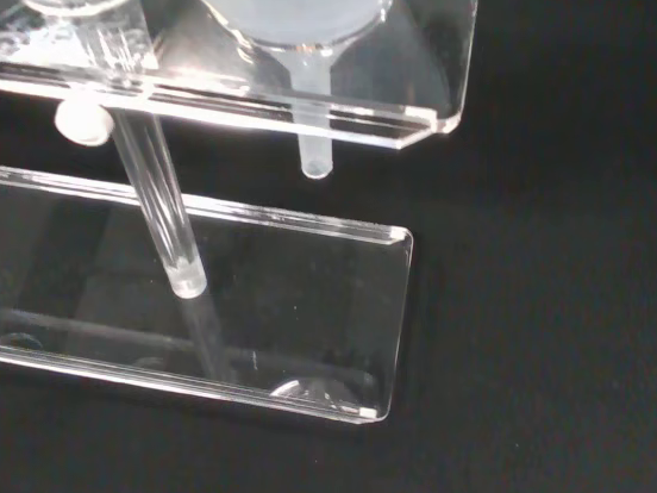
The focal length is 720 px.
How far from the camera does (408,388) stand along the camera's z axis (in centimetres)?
31.7

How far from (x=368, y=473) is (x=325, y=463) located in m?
0.02

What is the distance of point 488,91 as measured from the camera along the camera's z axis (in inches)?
15.95

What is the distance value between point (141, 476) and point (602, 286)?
22.2 centimetres

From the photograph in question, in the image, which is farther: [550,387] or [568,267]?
[568,267]

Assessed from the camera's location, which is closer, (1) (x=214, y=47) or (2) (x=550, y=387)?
(1) (x=214, y=47)

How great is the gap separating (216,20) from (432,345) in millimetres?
199

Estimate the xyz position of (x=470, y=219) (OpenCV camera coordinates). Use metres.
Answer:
(0.071, -0.013, 0.362)

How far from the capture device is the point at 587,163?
38.0cm

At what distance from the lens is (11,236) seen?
0.35 metres

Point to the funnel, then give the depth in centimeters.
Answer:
[292,5], 14.0 centimeters

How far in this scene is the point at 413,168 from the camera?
37.7cm

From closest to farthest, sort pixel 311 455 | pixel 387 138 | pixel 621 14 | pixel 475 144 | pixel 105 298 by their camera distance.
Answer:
1. pixel 387 138
2. pixel 311 455
3. pixel 105 298
4. pixel 475 144
5. pixel 621 14

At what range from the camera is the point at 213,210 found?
359mm

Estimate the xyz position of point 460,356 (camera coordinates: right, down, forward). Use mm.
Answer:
(58, 49, 325)

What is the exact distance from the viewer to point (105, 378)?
31.6cm

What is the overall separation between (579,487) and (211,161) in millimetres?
229

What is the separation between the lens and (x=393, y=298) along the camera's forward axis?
336 mm
